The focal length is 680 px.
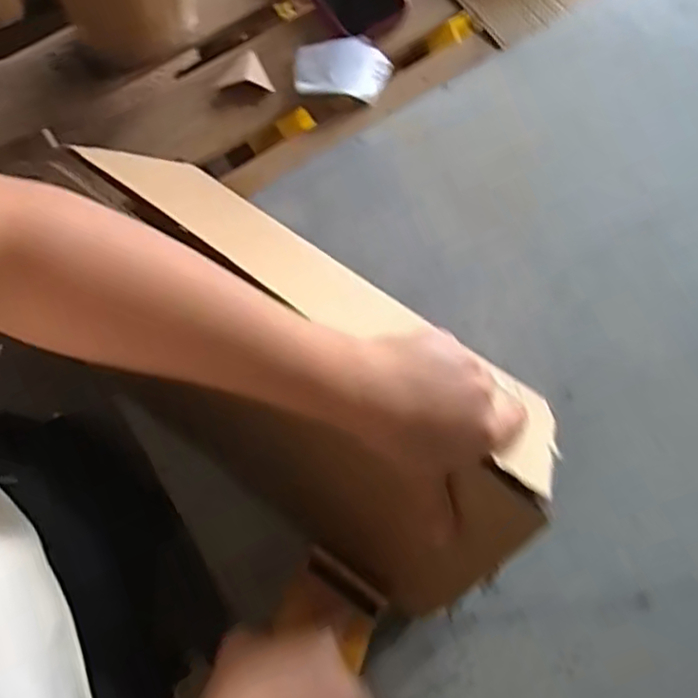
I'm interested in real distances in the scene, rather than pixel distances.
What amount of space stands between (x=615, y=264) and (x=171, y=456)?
0.411m

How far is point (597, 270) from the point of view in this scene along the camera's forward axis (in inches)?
23.87

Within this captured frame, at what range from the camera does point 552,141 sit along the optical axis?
0.626m

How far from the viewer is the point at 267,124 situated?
0.637 m

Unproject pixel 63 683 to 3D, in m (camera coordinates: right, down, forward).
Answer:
(-0.119, 0.134, 0.298)

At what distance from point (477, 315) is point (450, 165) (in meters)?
0.143

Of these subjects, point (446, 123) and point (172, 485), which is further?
point (446, 123)

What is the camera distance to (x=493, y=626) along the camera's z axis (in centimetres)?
54.0

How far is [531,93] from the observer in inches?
24.97

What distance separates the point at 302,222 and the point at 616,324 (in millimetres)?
284

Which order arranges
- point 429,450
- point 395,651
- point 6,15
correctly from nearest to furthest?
point 429,450 → point 395,651 → point 6,15

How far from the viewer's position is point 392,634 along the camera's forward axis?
526mm

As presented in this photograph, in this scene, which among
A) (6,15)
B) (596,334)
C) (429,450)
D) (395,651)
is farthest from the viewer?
(6,15)

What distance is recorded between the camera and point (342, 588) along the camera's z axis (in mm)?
491

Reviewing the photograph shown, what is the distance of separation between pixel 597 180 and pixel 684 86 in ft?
0.449

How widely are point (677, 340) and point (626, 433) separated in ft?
0.312

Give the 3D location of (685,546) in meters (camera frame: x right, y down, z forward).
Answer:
(0.245, 0.138, 0.543)

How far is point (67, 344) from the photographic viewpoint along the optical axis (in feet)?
0.986

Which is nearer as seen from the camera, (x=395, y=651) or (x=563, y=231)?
(x=395, y=651)

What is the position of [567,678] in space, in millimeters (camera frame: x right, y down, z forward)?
(152, 226, 532)

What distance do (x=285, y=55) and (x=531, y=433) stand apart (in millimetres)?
445

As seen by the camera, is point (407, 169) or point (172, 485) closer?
point (172, 485)

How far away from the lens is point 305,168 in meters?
0.607
